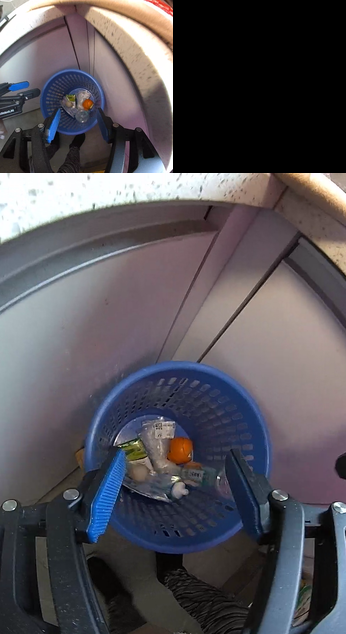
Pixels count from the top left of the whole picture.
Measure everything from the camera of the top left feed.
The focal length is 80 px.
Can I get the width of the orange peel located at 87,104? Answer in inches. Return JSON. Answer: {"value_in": 2.4}
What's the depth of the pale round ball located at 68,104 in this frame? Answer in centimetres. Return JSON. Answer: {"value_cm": 45.6}
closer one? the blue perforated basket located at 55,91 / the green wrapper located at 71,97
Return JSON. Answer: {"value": "blue perforated basket"}
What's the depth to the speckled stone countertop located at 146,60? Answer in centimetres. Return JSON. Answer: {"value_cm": 4.3}
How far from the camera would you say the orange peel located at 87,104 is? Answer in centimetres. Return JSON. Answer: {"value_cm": 46.2}
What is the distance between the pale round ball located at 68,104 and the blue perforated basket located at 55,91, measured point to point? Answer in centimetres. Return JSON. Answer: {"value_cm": 12.0}
